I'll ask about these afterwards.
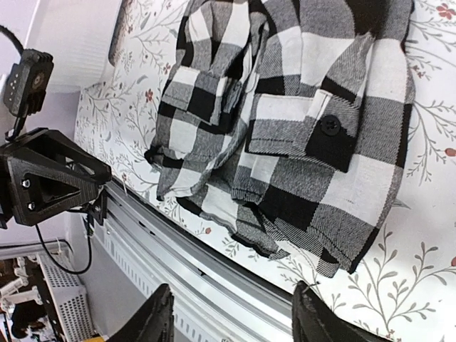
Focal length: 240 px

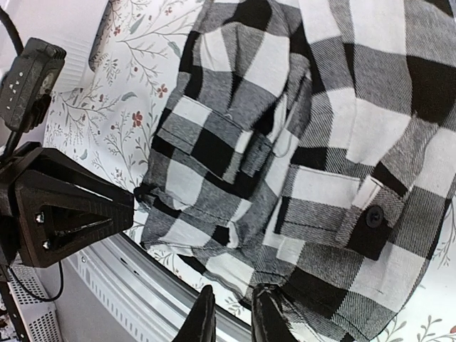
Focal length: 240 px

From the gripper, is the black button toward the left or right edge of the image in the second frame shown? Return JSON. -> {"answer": "right"}
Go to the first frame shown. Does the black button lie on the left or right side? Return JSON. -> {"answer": "right"}
